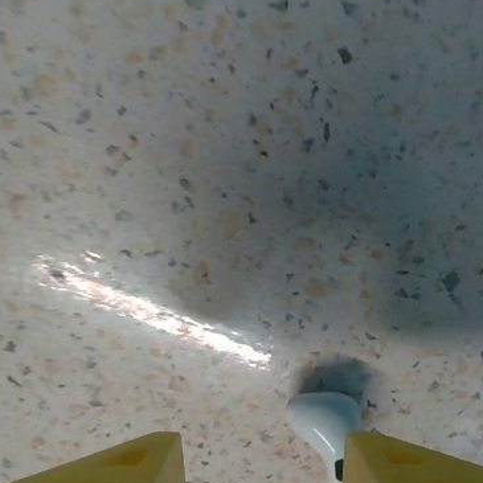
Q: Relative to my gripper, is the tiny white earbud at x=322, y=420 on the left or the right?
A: Right
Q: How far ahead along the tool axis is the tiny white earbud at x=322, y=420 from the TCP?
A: ~18 millimetres
